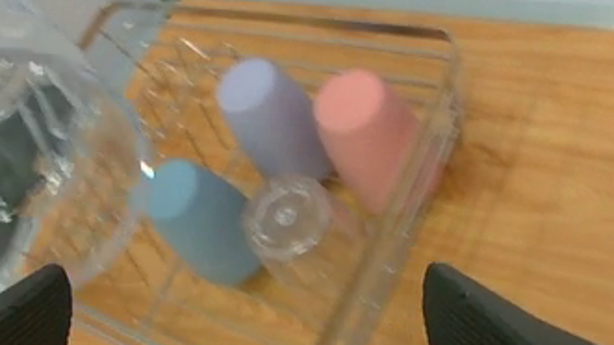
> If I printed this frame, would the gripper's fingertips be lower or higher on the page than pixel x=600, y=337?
Higher
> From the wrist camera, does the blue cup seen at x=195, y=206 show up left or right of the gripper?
Left
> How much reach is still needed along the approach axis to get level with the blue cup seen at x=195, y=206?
249mm
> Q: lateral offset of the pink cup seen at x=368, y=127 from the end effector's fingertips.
Right: 80mm
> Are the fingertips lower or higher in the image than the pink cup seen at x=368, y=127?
Lower
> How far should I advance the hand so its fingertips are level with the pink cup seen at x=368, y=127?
266mm
